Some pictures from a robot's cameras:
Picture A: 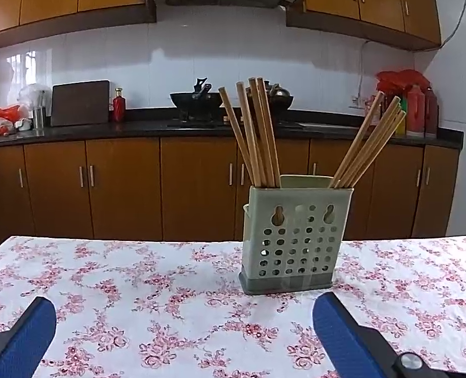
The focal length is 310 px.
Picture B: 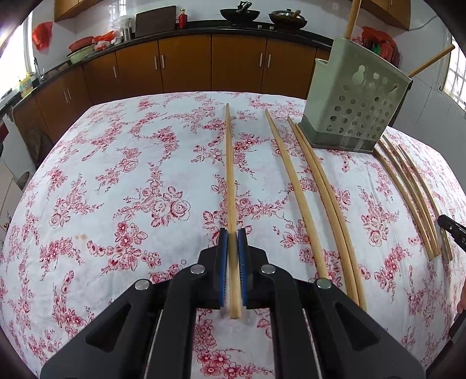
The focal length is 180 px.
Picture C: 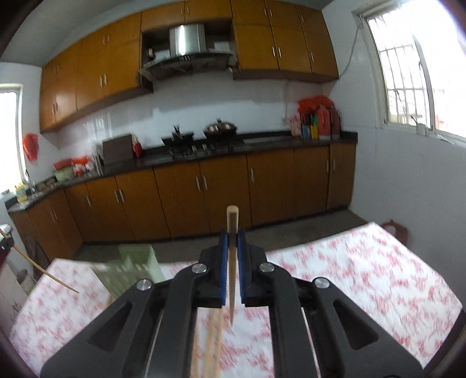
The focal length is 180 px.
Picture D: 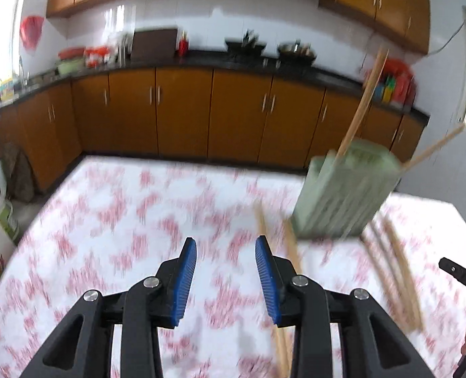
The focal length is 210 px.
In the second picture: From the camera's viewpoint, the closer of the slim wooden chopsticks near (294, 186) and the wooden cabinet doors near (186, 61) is the slim wooden chopsticks.
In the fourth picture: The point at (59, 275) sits 0.18 meters from the camera.
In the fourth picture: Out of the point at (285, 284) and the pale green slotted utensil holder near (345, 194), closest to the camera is the point at (285, 284).
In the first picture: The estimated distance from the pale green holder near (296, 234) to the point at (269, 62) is 1.86 meters.
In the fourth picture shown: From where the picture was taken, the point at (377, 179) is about 0.21 meters away.
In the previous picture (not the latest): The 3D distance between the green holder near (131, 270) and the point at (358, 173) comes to 1.98 meters.
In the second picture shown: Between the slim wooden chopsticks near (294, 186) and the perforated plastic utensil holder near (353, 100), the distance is 0.13 meters.
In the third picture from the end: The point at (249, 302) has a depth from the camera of 0.06 meters.
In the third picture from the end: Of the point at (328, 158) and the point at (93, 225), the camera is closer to the point at (93, 225).
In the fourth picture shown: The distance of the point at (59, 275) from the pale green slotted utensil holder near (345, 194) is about 0.38 meters.
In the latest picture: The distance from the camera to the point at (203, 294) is 0.21 meters.
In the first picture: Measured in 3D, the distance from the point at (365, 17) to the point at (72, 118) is 2.01 meters.
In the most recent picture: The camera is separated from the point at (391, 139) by 1.36 meters.
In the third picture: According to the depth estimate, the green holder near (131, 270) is 0.24 meters from the camera.
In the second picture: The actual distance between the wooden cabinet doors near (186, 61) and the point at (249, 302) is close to 1.38 meters.
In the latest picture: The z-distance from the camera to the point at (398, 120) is 1.25 meters.
